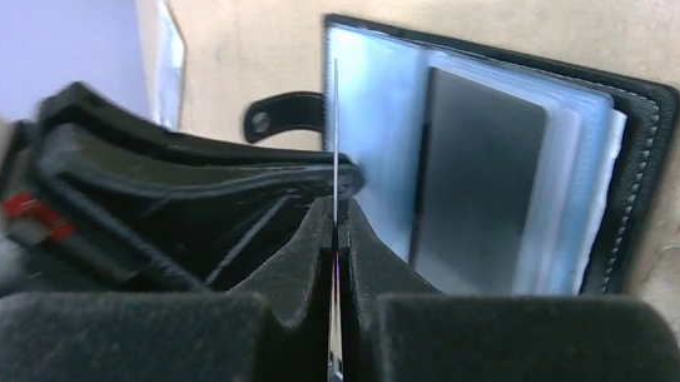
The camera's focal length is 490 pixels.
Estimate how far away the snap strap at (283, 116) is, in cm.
24.8
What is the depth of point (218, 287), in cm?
19.7
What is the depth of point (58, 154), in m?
0.15
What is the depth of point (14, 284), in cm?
16.5
